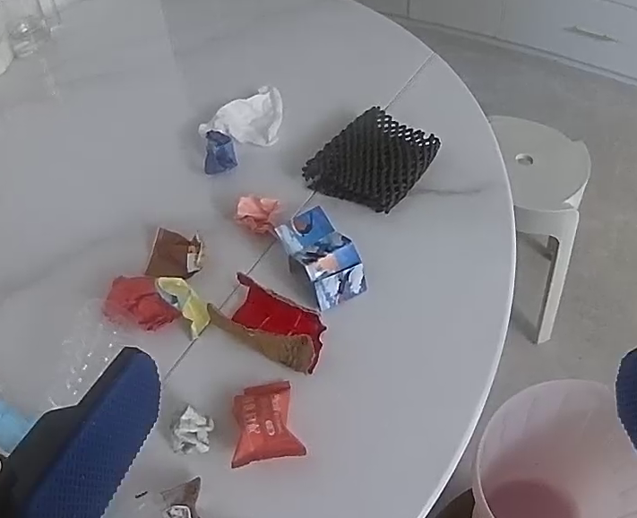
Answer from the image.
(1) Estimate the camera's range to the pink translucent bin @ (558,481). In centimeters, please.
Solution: Around 75.5 centimeters.
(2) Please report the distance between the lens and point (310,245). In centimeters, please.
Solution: Around 50.6 centimeters.
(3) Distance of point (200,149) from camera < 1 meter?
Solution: Yes.
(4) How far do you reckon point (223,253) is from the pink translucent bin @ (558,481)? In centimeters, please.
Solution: Around 61.7 centimeters.
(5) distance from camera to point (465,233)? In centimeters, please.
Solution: Around 53.8 centimeters.
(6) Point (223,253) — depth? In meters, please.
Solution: Around 0.552 meters.
